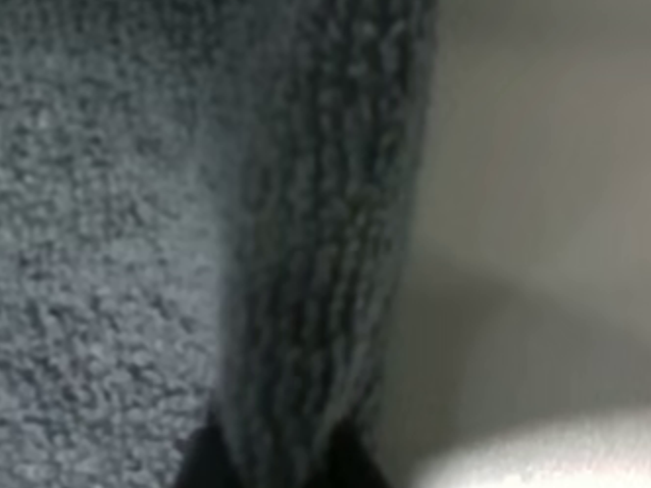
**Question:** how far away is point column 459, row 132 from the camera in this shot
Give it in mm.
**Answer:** Roughly 116 millimeters from the viewpoint.

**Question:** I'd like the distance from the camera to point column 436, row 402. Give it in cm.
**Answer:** Somewhere near 13 centimeters.

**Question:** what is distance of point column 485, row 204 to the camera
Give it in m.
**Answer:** 0.12 meters, roughly.

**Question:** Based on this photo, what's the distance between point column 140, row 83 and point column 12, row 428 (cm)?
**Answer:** It's about 5 centimeters.

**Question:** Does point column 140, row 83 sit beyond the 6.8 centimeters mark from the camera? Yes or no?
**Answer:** Yes

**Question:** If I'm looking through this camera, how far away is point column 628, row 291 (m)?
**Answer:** Roughly 0.12 meters from the viewpoint.

